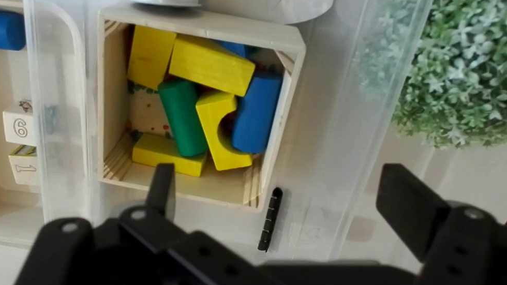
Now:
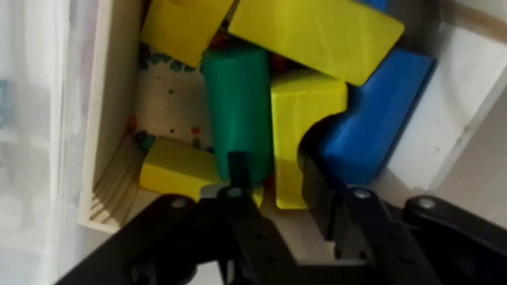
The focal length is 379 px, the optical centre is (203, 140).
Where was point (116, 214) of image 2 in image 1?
[118, 174]
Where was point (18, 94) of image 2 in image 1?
[62, 112]
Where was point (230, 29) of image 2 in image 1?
[169, 72]
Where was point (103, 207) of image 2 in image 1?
[110, 170]
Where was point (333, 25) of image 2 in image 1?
[220, 67]
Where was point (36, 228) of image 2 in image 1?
[78, 195]
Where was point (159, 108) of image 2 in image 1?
[143, 115]
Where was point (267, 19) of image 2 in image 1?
[187, 66]
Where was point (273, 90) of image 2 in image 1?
[197, 103]
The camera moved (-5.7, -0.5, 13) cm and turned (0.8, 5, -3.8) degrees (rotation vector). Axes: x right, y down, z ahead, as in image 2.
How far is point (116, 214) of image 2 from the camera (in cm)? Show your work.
Match in image 1: (118, 174)
Lens distortion: small
With the camera's turn undone = (118, 174) rotated by (-0.8, -5, 3.8) degrees = (80, 173)
Parallax in y = 173 − 214 = -41 px
Pixels from centre = 173 − 140 = 33 px
Depth = (focal length × move down − pixels from centre × move ahead) / parallax = (379 × (-0.5) − 33 × 13) / (-41) = (-189.5 − 429) / (-41) = -618.5 / (-41) = 15.1 cm
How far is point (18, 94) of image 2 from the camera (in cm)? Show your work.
Match in image 1: (62, 112)
Lens distortion: small
With the camera's turn undone = (62, 112) rotated by (-0.8, -5, 3.8) degrees = (25, 106)
Parallax in y = 106 − 94 = 12 px
Pixels from centre = 106 − 140 = -34 px
Depth = (focal length × move down − pixels from centre × move ahead) / parallax = (379 × (-0.5) − (-34) × 13) / 12 = (-189.5 − (-442)) / 12 = 252.5 / 12 = 21.0 cm
